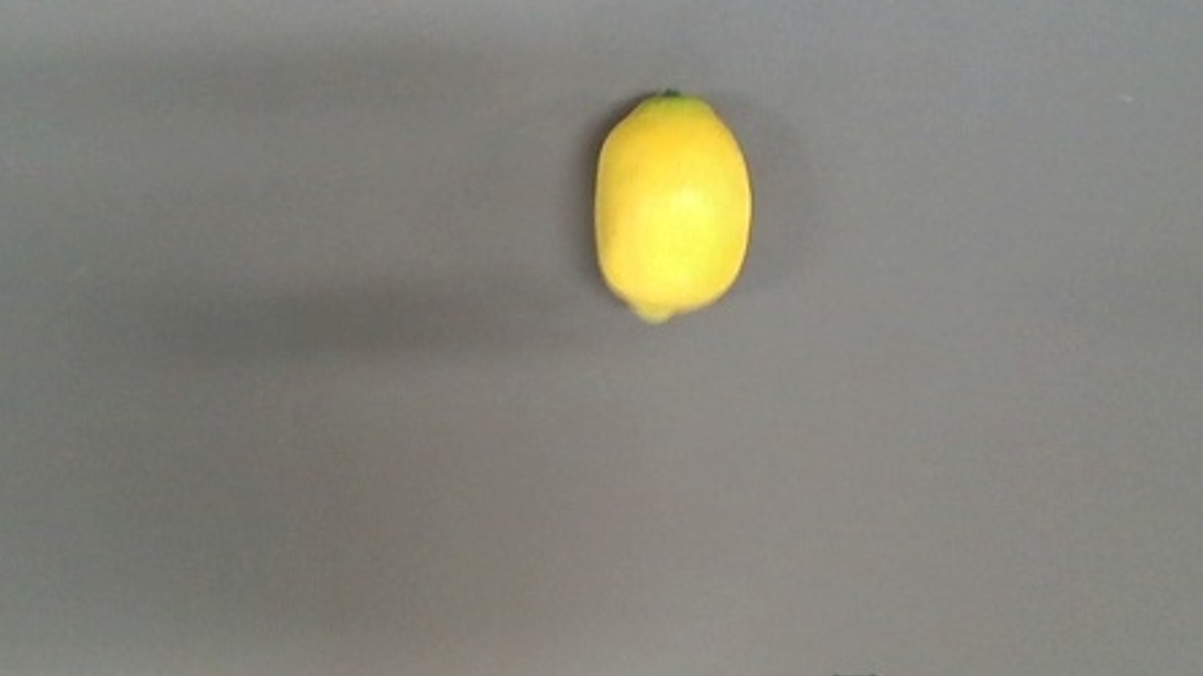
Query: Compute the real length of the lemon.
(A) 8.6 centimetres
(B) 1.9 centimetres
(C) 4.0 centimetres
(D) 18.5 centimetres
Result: (A) 8.6 centimetres
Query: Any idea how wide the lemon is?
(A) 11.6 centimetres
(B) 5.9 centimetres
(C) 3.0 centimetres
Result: (B) 5.9 centimetres
